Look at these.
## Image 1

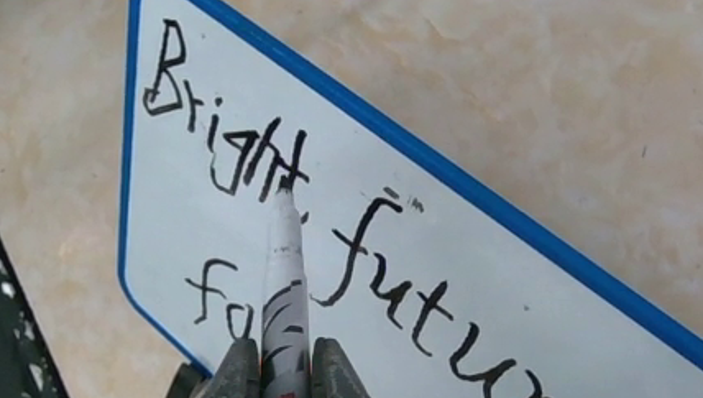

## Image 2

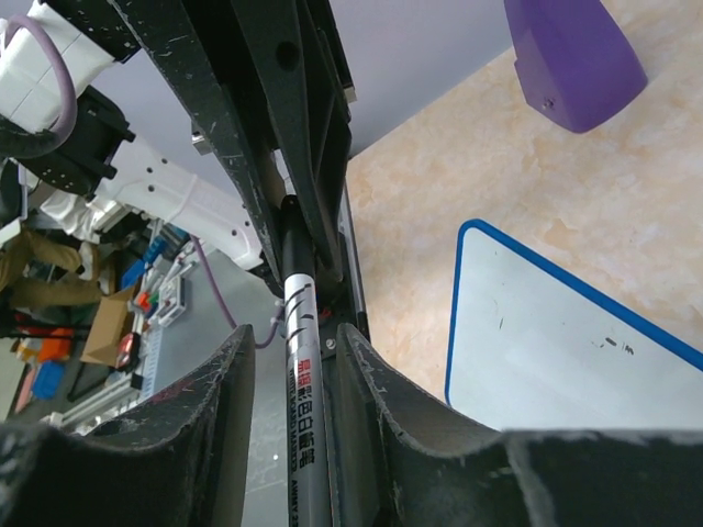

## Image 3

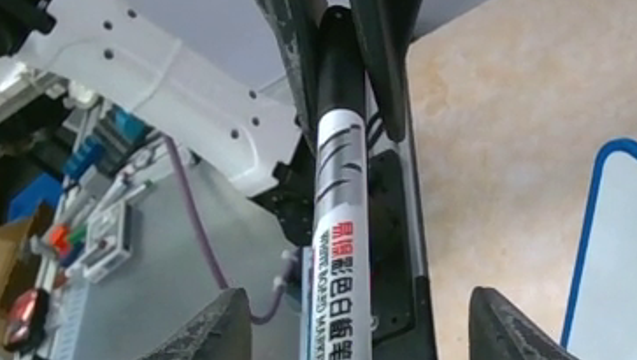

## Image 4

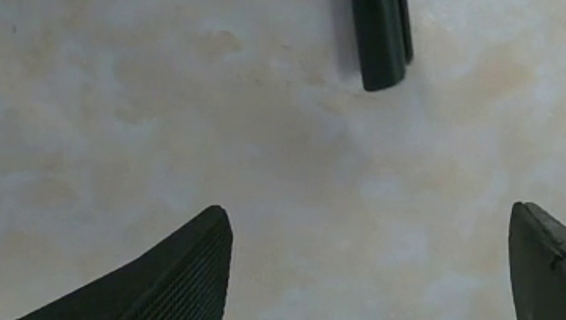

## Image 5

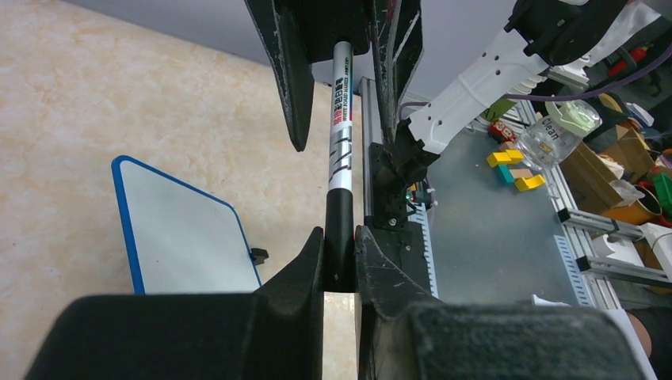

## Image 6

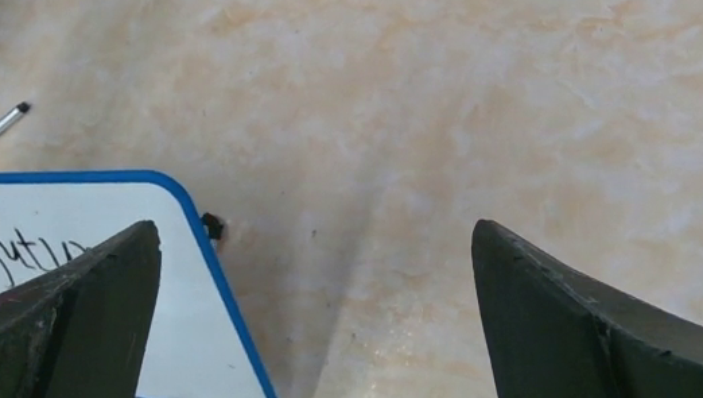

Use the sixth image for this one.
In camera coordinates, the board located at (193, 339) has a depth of 37.6 centimetres.
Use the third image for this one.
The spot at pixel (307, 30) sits 18.5 centimetres from the camera.
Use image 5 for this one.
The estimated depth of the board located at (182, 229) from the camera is 35.4 centimetres.
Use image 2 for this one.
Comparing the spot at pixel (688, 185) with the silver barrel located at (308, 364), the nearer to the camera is the silver barrel located at (308, 364).
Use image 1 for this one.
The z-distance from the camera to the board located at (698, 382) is 20.1 centimetres.
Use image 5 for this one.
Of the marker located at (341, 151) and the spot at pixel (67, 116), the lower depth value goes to the marker located at (341, 151).
